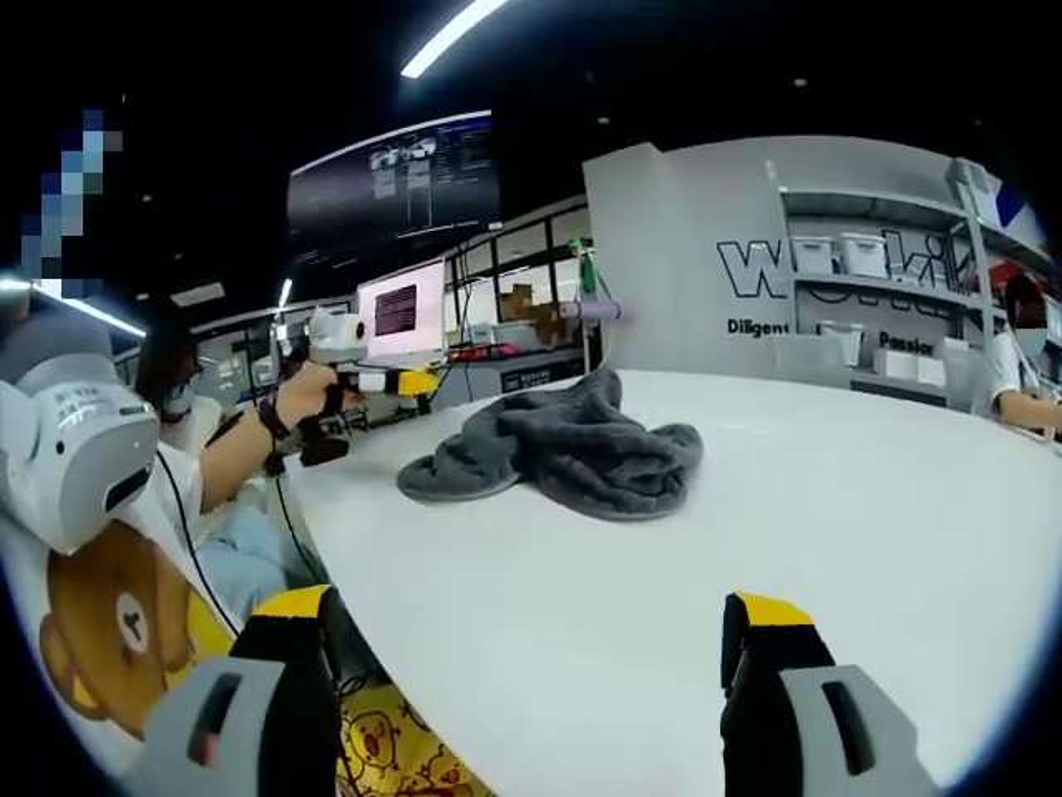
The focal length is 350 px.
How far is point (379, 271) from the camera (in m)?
0.839
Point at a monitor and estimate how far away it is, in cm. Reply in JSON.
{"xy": [422, 178], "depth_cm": 65.6}
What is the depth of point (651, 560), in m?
0.252
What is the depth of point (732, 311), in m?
2.226
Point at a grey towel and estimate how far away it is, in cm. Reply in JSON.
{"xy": [566, 440], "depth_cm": 36.9}
